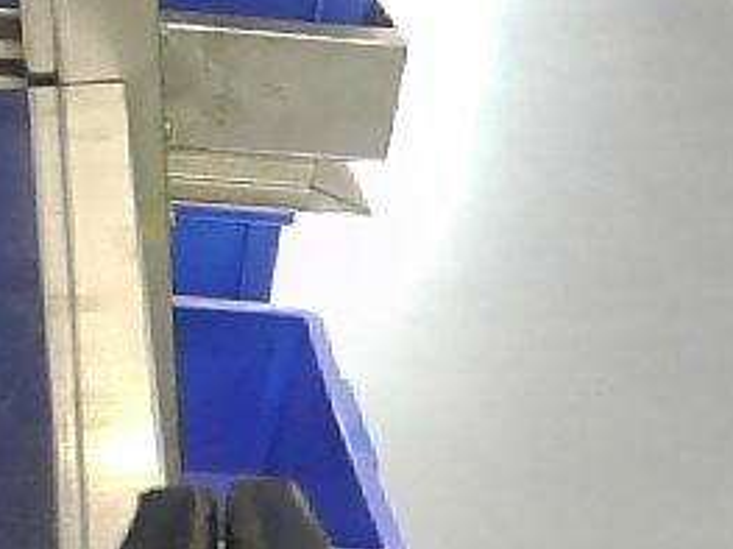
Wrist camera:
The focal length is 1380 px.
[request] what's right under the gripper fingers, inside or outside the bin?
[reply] The inside of a blue bin.
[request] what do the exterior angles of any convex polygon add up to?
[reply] They always add up to 360 degrees.
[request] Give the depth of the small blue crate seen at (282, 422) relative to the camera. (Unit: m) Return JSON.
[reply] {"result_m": 1.22}
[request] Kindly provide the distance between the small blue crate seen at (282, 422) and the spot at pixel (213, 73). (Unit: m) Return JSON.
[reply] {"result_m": 0.57}
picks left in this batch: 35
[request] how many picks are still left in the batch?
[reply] There are 35 picks left.
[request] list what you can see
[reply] Blue bins, metal frame and chute-like parts, dark gripper fingertips, pale grey floor or surface.
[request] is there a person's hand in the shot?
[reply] No, there's no hand in view.
